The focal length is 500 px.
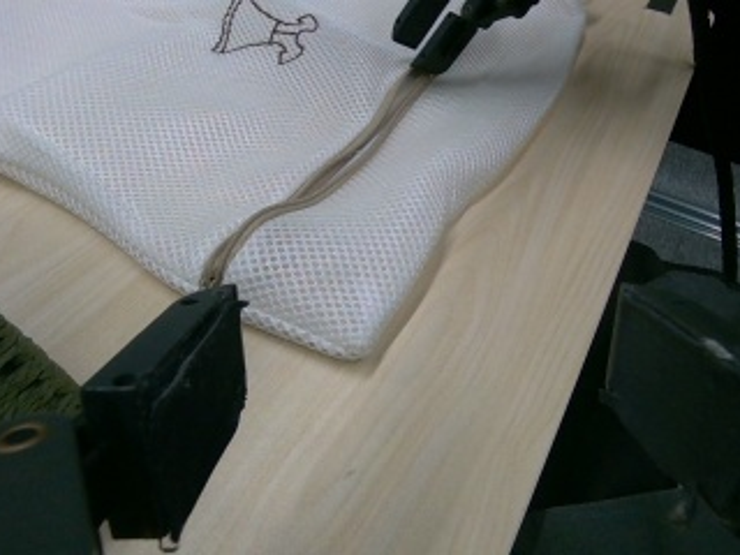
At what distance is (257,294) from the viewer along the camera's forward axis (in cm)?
21.4

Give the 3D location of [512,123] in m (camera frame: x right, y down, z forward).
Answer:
(0.086, -0.093, 0.300)

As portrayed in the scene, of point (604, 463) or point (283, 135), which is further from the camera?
point (283, 135)

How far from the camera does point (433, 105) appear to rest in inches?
12.17

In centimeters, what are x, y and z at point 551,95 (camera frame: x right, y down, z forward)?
(11.8, -11.8, 32.0)

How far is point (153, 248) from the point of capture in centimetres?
23.5

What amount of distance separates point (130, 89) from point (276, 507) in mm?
258

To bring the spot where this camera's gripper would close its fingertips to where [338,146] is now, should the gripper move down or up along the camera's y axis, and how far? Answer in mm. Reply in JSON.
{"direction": "up", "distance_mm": 83}

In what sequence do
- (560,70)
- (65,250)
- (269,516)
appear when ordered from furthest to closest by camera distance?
(560,70), (65,250), (269,516)

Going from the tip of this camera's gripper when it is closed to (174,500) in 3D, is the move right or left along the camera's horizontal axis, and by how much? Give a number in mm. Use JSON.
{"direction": "left", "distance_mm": 42}

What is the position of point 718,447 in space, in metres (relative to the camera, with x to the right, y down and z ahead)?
(0.050, 0.024, 0.069)

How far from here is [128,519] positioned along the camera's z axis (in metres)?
0.069

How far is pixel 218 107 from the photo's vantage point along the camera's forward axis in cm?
30.6

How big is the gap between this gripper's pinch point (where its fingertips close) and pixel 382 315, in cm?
10.8

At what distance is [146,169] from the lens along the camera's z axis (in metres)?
0.265

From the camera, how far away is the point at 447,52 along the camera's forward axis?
0.314 m

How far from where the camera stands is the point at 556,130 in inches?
12.02

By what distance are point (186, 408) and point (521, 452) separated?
0.480ft

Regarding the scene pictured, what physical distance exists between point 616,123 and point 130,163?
0.944 ft

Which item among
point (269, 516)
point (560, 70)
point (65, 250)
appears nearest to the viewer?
point (269, 516)

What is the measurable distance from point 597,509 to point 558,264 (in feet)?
0.358

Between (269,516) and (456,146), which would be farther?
(456,146)

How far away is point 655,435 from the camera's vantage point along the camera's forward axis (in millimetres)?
83

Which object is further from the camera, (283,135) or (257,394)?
(283,135)

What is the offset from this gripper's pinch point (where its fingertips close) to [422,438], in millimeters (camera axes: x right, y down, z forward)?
(6, 53, 76)

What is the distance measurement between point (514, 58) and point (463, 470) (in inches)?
11.05
